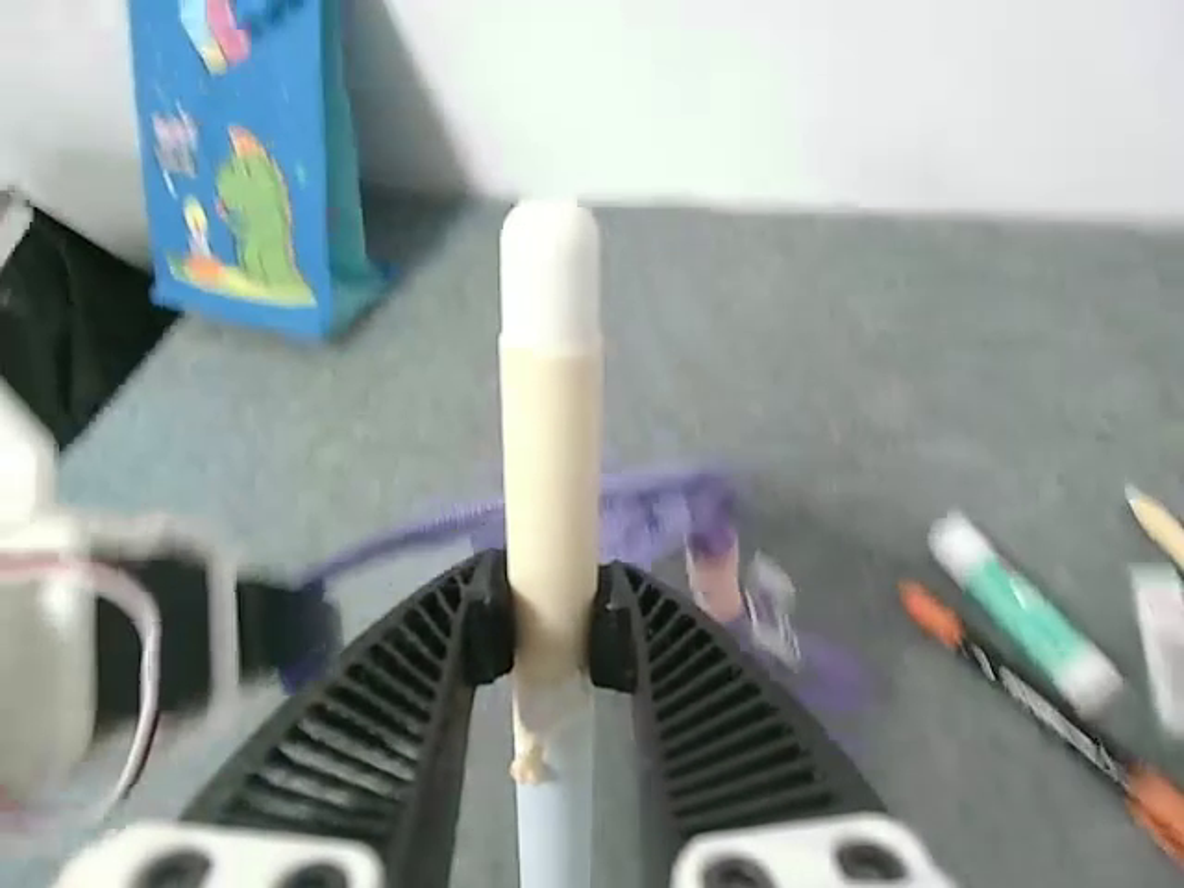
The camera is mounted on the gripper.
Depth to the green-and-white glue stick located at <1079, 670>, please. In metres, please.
Roughly 0.308 metres.
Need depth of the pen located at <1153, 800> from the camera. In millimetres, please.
Depth: 282 millimetres.
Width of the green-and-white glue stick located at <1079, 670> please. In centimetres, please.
2.0 centimetres wide.
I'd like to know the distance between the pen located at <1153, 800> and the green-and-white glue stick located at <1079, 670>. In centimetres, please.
Straight line: 4.7 centimetres.
